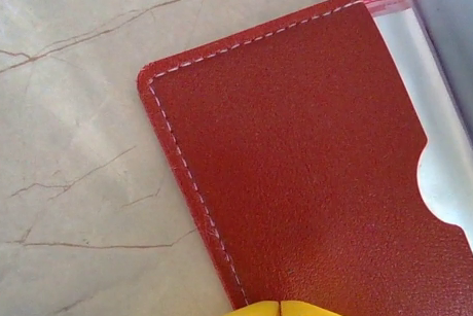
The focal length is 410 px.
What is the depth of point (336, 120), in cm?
10.0
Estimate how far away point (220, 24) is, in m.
0.100
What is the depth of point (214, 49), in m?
0.096
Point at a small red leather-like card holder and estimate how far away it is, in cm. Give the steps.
Pixel: (286, 123)
Opposite edges: (217, 269), (416, 183)
Size in the image = sqrt((416 - 217)^2 + (269 - 183)^2) = 217 px
Actual size: about 5.4 cm
Distance = focal length * actual size / size in the image = 410 * 5.4 / 217 = 10.2 cm
